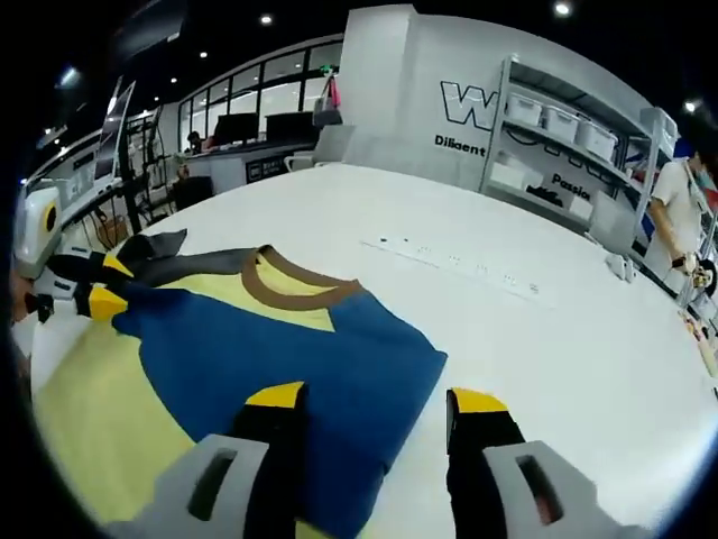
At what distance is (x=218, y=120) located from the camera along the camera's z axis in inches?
67.78

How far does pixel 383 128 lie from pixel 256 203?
2.07 meters

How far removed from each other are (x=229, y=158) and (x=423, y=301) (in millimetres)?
2137

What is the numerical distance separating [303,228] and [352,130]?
1.83 meters

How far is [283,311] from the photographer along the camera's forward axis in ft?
0.64

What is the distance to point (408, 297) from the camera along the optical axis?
0.778 ft

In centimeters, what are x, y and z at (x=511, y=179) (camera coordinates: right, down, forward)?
(104.7, -77.1, 145.6)

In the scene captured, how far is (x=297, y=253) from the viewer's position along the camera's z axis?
28.6 cm

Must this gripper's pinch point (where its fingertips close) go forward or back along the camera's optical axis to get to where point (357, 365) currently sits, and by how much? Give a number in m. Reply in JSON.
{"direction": "forward", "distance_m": 0.032}

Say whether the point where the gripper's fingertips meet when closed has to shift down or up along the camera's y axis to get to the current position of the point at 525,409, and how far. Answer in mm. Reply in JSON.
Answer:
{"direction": "down", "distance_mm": 44}

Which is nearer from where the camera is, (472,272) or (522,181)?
(472,272)

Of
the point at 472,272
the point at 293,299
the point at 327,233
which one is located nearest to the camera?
the point at 293,299

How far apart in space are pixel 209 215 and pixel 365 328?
0.41 m

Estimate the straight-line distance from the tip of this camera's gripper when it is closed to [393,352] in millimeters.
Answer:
43

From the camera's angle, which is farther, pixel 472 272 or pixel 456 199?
pixel 456 199

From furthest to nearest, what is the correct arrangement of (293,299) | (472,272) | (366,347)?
(472,272), (293,299), (366,347)

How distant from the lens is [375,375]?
15.3 centimetres

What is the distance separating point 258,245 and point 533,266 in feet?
1.41

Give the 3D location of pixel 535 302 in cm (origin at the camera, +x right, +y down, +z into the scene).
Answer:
(20.8, 2.8, 25.1)

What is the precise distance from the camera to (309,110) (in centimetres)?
270.5

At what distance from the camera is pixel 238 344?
159 mm

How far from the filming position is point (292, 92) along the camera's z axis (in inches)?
103.02

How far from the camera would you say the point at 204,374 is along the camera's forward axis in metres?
0.13

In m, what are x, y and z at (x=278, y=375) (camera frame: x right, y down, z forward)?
(-0.065, 0.065, 0.145)

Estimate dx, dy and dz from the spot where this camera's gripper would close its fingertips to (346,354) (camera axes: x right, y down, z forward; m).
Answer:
(-0.031, -0.002, 0.039)

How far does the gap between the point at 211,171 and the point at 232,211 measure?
2012mm

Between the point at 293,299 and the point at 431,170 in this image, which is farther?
the point at 431,170
